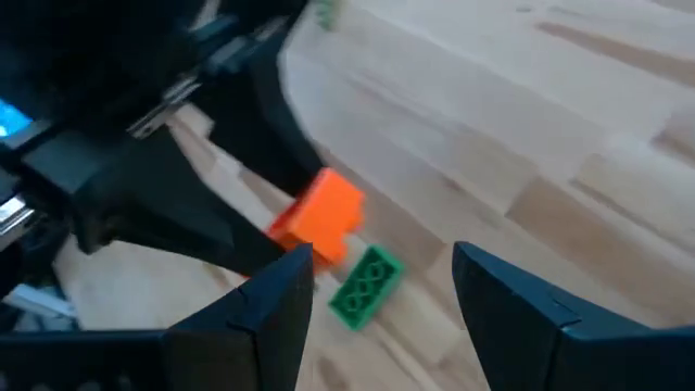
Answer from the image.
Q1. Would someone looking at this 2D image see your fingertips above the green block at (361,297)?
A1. Yes.

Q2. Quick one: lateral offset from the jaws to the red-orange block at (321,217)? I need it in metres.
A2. 0.024 m to the left, roughly.

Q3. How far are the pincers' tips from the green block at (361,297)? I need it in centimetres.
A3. 18.7 cm away.

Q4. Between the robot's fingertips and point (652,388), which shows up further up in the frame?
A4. In the frame, the robot's fingertips appear further up.

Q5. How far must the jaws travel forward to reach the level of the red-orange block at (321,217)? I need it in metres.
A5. I'd say 0.047 m.

